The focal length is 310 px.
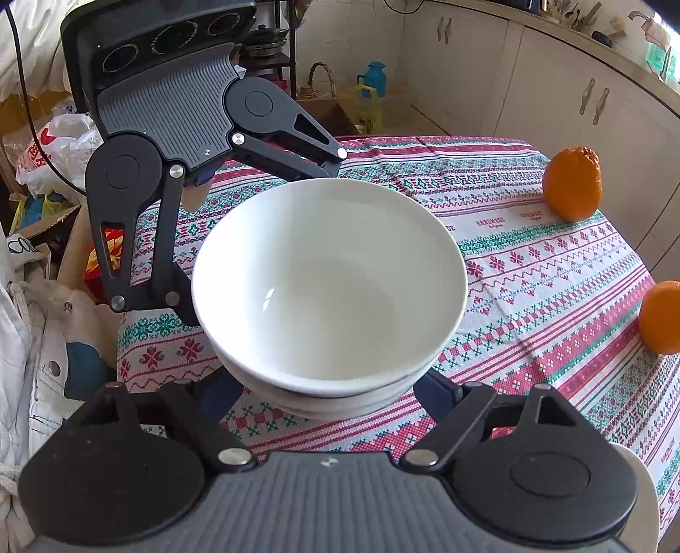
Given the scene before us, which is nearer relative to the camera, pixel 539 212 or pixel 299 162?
pixel 299 162

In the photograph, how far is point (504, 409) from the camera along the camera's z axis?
0.263 feet

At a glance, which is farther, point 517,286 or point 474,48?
point 474,48

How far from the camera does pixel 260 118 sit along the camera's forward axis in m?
0.161

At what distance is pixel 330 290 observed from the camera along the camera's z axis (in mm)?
157

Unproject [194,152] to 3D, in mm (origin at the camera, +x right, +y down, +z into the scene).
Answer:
(-69, -72, 142)

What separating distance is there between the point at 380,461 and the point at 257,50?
1587 millimetres

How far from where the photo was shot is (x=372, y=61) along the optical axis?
56.66 inches

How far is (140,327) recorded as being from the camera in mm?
202

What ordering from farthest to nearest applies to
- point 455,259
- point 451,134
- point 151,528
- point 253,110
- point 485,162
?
point 451,134 → point 485,162 → point 253,110 → point 455,259 → point 151,528

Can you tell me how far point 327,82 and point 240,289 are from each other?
5.011ft

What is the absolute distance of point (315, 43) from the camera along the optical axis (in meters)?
1.295

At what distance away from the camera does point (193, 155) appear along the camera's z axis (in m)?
0.141

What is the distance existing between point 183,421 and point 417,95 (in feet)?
6.142

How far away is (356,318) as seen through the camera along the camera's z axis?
0.489 feet

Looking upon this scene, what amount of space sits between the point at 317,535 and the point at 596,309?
324mm

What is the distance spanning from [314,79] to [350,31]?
36.4 cm

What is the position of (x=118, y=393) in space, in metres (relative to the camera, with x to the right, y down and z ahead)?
(-0.066, 0.032, 0.080)

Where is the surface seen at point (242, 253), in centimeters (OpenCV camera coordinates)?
(-3.9, -1.7, 13.9)

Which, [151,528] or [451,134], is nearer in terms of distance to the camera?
[151,528]

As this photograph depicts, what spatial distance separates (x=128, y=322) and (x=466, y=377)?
9.70 inches

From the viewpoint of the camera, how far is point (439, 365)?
198mm

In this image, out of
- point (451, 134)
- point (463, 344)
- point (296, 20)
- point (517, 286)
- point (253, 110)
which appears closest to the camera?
point (253, 110)
